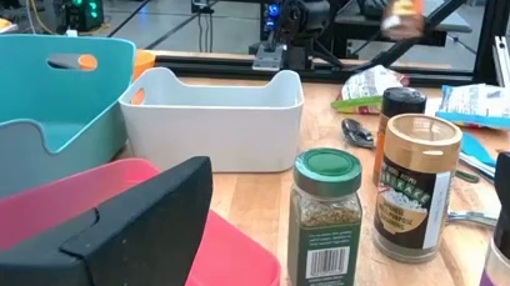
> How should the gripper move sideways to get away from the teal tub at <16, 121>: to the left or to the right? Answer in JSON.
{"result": "right"}
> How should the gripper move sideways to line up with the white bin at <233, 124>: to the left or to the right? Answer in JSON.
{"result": "left"}
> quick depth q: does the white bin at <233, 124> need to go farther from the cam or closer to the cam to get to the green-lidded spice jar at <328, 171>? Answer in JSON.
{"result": "closer"}
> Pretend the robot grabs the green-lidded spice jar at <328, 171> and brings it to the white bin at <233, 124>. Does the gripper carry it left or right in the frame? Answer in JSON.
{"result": "left"}
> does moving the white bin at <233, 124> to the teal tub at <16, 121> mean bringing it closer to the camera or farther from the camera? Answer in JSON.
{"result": "closer"}
